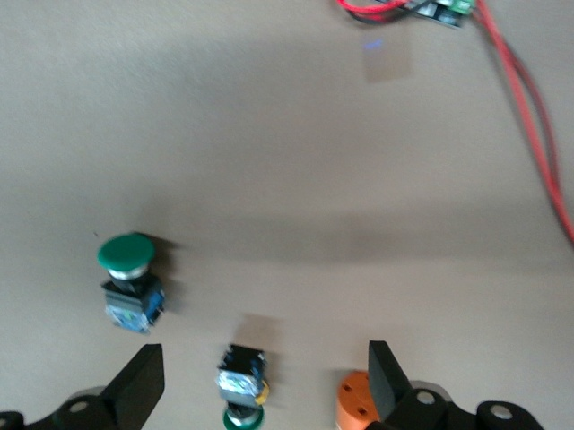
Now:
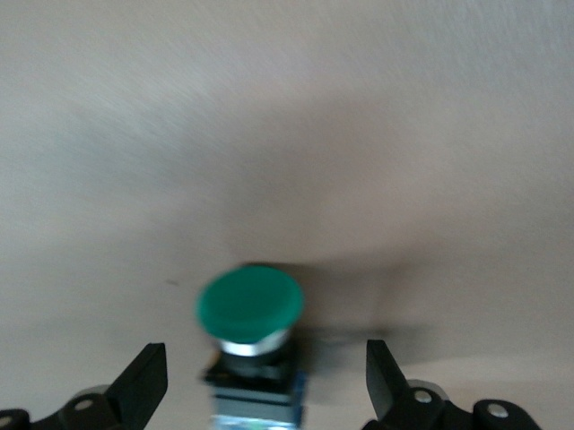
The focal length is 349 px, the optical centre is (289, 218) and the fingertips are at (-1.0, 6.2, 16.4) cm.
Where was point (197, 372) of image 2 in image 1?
[100, 282]
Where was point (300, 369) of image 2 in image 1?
[152, 290]
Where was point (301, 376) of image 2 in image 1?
[154, 294]
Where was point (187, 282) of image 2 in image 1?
[103, 235]
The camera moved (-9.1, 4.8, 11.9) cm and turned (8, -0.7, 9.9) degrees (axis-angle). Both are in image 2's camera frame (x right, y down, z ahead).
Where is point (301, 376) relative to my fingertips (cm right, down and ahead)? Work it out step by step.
Match in image 1: (154, 294)
Lens distortion: small
Corrected for the turn = (154, 294) rotated by (-8, 0.7, -9.9) degrees = (173, 369)
Disparity in x = 173 − 301 = -128 px
Pixels from centre = 173 − 289 = -116 px
Depth = (focal length × move right − pixels from centre × move ahead) ÷ disparity = (349 × (-9.1) − (-116) × 11.9) ÷ (-128) = (-3175.9 − (-1380.4)) ÷ (-128) = -1795.5 ÷ (-128) = 14.0 cm
Right of the camera = (x − centre x) × depth ÷ focal length = (301 − 289) × 14.0 ÷ 349 = 0.5 cm
Down from the camera = (y − centre y) × depth ÷ focal length = (376 − 218) × 14.0 ÷ 349 = 6.3 cm
From the fingertips = (right, down, depth) − fingertips = (0.5, 6.3, 14.0) − (-1.0, 6.2, 16.4) = (1.5, 0.1, -2.4) cm
Would the fingertips close on that exact spot? yes
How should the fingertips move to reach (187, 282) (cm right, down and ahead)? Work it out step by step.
Match in image 1: (103, 235)
Lens distortion: small
Corrected for the turn = (103, 235) rotated by (-8, 0.7, -9.9) degrees = (114, 316)
Disparity in x = 114 − 187 = -73 px
Pixels from centre = 114 − 289 = -175 px
Depth = (focal length × move right − pixels from centre × move ahead) ÷ disparity = (349 × (-9.1) − (-175) × 11.9) ÷ (-73) = (-3175.9 − (-2082.5)) ÷ (-73) = -1093.4 ÷ (-73) = 15.0 cm
Right of the camera = (x − centre x) × depth ÷ focal length = (187 − 289) × 15.0 ÷ 349 = -4.4 cm
Down from the camera = (y − centre y) × depth ÷ focal length = (282 − 218) × 15.0 ÷ 349 = 2.8 cm
From the fingertips = (right, down, depth) − fingertips = (-4.4, 2.8, 15.0) − (-1.0, 6.2, 16.4) = (-3.4, -3.4, -1.4) cm
Would the fingertips close on that exact spot? no
